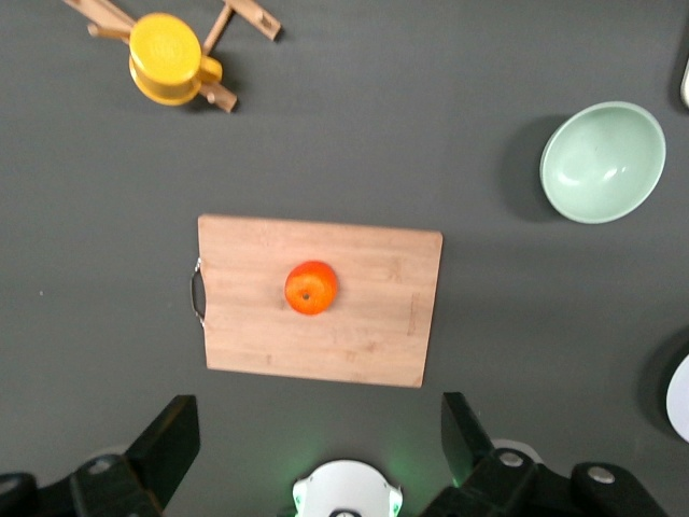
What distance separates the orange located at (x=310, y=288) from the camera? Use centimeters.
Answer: Looks like 52.2 centimeters.
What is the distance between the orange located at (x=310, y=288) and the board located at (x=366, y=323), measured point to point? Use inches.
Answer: That's roughly 4.7 inches.
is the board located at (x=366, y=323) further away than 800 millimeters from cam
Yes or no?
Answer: no
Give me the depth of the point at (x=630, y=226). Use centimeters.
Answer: 54.5 centimeters or so.
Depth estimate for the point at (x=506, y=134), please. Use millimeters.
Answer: Maybe 519 millimeters.
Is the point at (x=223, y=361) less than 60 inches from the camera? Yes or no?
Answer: yes
